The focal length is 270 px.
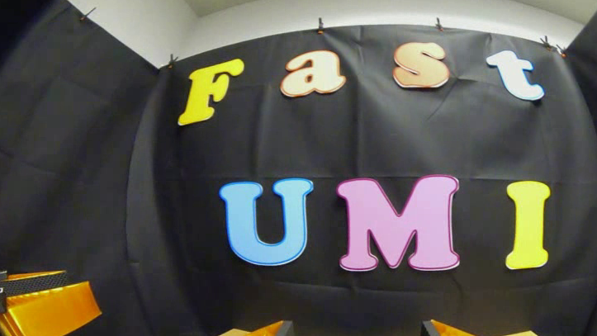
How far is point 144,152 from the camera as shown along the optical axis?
92.0 cm

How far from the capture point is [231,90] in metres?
0.99

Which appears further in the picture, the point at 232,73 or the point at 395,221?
the point at 232,73

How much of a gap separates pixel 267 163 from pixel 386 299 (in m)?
0.61

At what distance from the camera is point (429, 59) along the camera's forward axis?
82.0 centimetres

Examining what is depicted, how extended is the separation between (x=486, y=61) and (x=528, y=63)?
20.5 cm

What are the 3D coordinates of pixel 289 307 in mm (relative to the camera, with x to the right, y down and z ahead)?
(-50, 508, 756)

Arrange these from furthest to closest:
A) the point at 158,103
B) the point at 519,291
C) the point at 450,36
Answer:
the point at 158,103 > the point at 450,36 > the point at 519,291

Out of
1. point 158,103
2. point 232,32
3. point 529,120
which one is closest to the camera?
point 529,120

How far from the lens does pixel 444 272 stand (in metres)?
0.61

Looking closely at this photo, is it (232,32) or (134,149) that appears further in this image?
(232,32)

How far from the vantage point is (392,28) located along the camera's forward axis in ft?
3.00

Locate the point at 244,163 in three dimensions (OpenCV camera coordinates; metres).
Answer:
(-0.186, -0.023, 0.893)

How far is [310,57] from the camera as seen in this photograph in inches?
38.28

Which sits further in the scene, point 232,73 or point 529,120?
point 232,73

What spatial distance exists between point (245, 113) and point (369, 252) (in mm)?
683

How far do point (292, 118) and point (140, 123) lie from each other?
0.63 meters

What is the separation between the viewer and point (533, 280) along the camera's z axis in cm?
49.3

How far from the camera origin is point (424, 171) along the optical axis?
71.6 centimetres

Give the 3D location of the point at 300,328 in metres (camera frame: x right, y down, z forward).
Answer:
(-0.018, 0.593, 0.726)

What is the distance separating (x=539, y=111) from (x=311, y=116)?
32.12 inches

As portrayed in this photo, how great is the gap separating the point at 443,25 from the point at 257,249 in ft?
4.28

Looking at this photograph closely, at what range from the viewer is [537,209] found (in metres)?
0.55
